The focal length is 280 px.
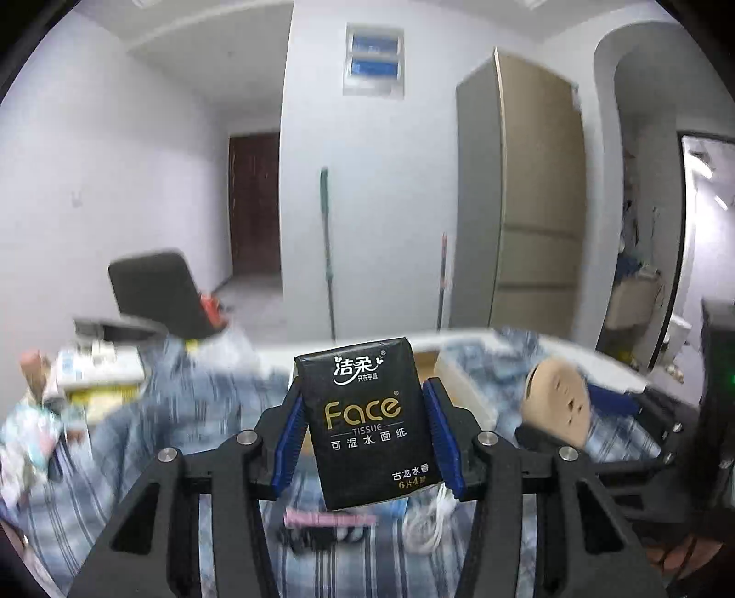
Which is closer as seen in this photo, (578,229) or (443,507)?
(443,507)

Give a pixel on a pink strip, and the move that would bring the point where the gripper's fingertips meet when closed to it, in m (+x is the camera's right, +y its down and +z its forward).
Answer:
(329,520), offset (-0.034, 0.155, 0.072)

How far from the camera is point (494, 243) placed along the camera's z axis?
1.095m

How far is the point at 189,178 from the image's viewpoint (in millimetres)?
2378

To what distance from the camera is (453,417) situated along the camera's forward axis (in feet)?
0.293

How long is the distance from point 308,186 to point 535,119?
1.142 meters

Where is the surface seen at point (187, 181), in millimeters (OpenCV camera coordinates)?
(-1919, -1380, 2332)

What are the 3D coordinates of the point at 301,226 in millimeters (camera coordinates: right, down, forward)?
(-341, -436, 1389)

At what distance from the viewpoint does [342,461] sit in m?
0.098

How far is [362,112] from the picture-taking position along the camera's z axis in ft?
3.990

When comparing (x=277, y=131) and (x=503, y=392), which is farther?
(x=277, y=131)

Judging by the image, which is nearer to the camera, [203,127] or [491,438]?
[491,438]

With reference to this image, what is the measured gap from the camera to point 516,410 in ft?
1.190

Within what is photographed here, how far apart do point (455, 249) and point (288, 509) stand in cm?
152.9

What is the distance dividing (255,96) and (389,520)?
3.892m

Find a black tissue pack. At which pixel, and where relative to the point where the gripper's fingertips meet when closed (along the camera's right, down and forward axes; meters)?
(368,421), offset (0.001, 0.008, -0.026)

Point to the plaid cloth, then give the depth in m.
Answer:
[193,414], 0.288 m

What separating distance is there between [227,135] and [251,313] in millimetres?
2772

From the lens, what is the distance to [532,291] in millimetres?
1120

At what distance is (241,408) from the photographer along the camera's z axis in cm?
32.5

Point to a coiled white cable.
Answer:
[432,525]
